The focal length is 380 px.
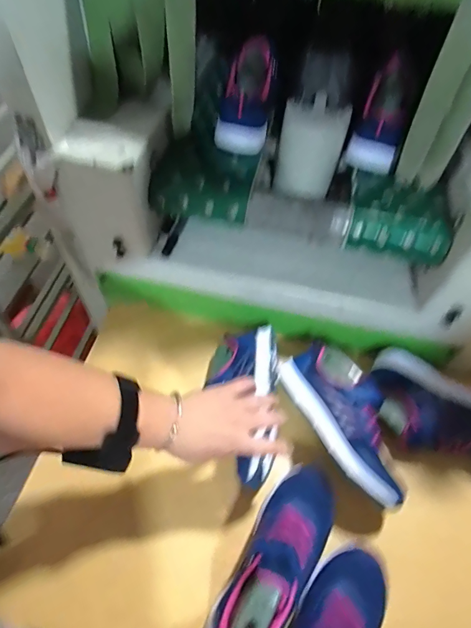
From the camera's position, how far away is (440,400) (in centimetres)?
57.0

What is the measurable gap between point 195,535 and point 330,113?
63.6cm

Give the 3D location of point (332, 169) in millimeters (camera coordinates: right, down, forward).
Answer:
(157, -234, 623)

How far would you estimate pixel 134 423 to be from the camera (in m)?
0.383

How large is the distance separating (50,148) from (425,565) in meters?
0.743

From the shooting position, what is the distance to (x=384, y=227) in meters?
0.529

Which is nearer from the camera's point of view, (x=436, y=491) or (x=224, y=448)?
(x=224, y=448)

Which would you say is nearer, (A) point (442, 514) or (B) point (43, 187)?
(B) point (43, 187)

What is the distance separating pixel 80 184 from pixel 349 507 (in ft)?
1.937

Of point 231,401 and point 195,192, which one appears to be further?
point 195,192

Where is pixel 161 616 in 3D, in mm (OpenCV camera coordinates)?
(-89, 364, 461)

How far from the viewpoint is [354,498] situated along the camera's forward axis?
1.825 ft

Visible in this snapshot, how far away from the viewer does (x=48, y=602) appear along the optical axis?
1.539ft

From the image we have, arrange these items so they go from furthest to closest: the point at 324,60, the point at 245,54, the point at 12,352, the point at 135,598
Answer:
the point at 324,60 > the point at 245,54 > the point at 135,598 > the point at 12,352

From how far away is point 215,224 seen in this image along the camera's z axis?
0.574m

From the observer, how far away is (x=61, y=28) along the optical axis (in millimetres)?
449

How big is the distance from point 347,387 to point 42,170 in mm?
496

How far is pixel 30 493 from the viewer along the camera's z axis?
51.6cm

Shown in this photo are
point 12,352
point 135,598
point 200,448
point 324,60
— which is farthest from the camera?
point 324,60

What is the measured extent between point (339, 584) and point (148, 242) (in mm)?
555

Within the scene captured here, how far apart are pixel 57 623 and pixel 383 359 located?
1.839 ft

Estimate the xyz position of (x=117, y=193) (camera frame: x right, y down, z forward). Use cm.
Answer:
(-17.2, -17.5, 55.9)

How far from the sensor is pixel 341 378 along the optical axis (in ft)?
1.855
